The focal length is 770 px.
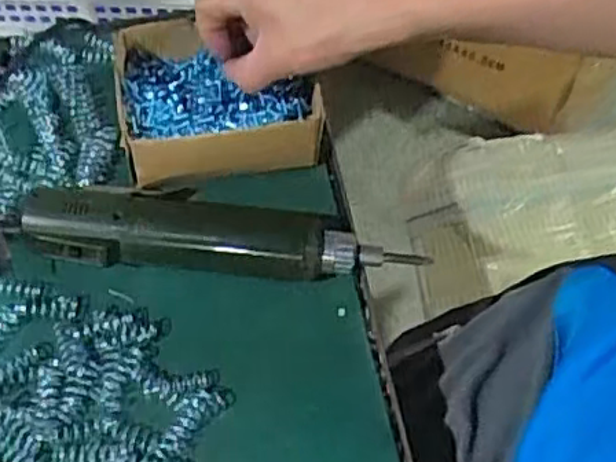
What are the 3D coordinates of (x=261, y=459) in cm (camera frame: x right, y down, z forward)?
(-2.6, 12.6, 42.7)

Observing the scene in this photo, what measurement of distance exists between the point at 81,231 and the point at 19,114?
5.04 inches

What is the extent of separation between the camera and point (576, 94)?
3.951 feet

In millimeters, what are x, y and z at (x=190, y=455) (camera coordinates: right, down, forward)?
(-64, 123, 422)

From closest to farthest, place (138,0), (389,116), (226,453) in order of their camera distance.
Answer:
(226,453), (138,0), (389,116)

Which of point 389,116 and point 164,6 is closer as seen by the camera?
point 164,6

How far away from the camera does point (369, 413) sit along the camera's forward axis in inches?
17.47

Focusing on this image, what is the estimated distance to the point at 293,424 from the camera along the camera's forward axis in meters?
0.437

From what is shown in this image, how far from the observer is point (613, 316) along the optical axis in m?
0.453

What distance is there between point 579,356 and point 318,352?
147 millimetres

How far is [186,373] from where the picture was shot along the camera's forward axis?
44.6 cm

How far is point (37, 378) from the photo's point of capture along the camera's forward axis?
435 millimetres

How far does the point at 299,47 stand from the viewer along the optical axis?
1.472ft

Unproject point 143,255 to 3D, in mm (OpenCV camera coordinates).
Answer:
(-98, 14, 455)

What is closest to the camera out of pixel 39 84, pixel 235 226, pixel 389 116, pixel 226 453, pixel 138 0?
pixel 226 453

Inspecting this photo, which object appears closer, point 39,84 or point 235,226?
point 235,226

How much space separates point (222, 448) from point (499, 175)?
0.376 m

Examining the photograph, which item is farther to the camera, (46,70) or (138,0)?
(138,0)

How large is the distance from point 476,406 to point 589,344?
7.5 cm

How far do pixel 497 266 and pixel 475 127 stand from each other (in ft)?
2.563

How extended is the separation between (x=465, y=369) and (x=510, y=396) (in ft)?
0.104

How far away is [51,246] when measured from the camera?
446mm

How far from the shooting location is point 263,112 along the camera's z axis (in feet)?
1.633
